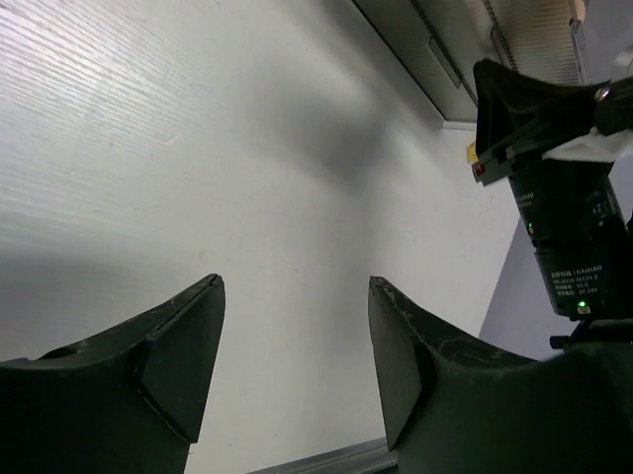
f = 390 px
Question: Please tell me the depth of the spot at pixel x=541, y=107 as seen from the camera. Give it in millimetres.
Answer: 236

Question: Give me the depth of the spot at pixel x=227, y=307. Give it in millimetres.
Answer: 314

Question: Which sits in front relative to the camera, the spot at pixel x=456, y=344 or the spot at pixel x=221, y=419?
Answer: spot at pixel x=456, y=344

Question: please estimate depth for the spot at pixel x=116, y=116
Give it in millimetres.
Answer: 224

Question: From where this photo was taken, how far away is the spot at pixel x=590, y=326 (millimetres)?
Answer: 261

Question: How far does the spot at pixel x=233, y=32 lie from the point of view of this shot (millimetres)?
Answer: 261

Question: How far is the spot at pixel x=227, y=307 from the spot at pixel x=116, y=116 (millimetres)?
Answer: 162

